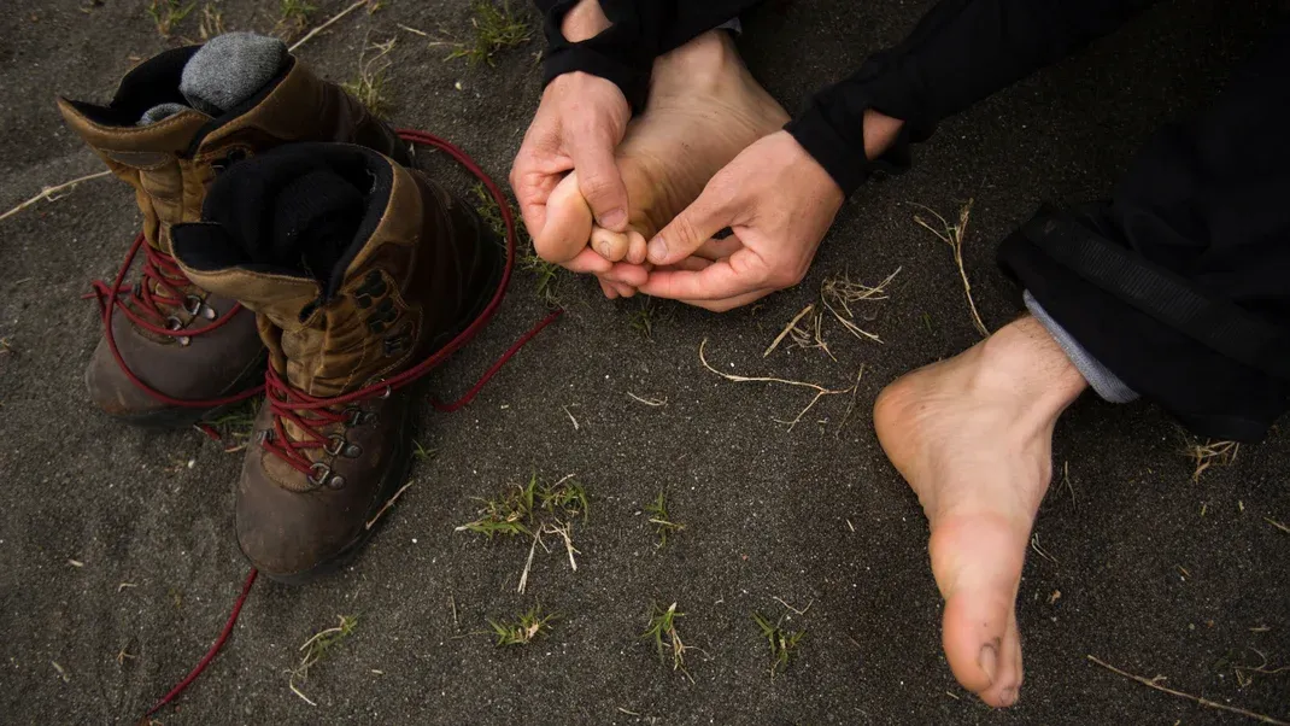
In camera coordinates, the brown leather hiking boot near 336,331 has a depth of 53 centimeters.
